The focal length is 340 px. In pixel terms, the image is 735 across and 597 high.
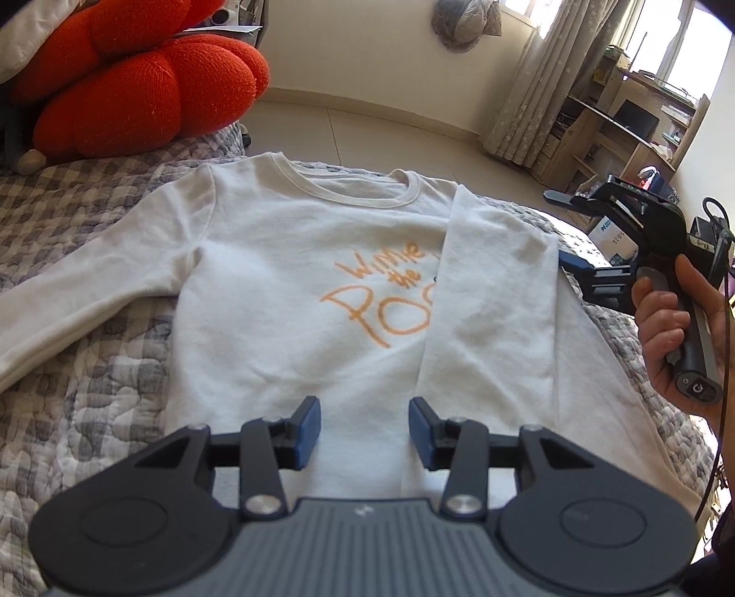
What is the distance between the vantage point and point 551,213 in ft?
5.730

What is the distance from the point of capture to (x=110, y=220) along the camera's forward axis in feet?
0.749

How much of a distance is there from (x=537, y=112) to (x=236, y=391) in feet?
7.955

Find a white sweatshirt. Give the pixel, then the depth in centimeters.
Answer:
(285, 284), 21.8 centimeters

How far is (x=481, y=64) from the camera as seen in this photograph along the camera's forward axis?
168.2 centimetres

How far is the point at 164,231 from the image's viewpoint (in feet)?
0.706

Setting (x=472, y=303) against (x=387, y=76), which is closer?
(x=472, y=303)

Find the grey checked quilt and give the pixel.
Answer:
[69, 436]

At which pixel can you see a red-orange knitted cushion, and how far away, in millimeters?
[133, 87], 235 millimeters

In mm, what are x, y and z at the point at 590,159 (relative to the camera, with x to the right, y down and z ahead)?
(1619, -1162, 1827)

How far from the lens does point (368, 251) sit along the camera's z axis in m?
0.261

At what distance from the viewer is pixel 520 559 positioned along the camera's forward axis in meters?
0.042

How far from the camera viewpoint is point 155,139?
0.289m

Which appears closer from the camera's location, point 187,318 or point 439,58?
point 187,318

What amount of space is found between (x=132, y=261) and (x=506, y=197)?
1811 mm

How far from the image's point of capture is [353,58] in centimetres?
161.4

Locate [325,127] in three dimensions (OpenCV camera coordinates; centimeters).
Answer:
(-19.2, -102.1, 157.4)

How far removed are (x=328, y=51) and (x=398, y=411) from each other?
85.41 inches

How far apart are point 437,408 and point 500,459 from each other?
0.082m

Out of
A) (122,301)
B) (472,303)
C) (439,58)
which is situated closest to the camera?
(122,301)
